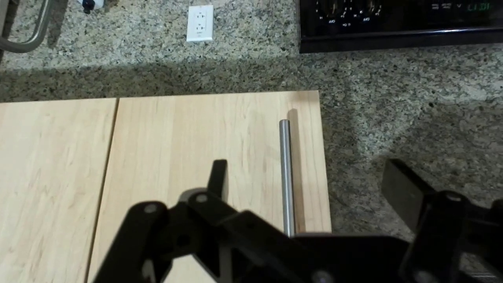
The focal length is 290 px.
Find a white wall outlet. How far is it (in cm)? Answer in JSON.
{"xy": [200, 24], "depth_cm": 76.6}
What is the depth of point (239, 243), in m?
0.086
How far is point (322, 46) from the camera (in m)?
0.656
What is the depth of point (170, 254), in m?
0.111
